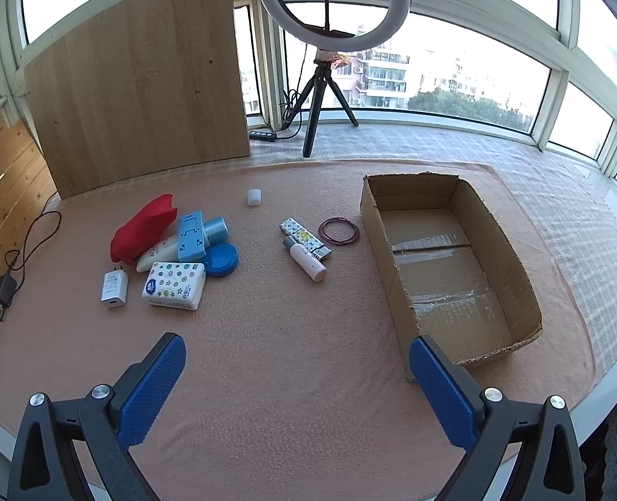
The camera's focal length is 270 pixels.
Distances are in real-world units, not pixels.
point <300, 57> distance from point <103, 320>:
63 centimetres
farther of point <300, 57> and point <103, 320>:
Point <300, 57>
point <243, 42> distance from lens:
44 centimetres
depth at point <251, 191>:
41 centimetres
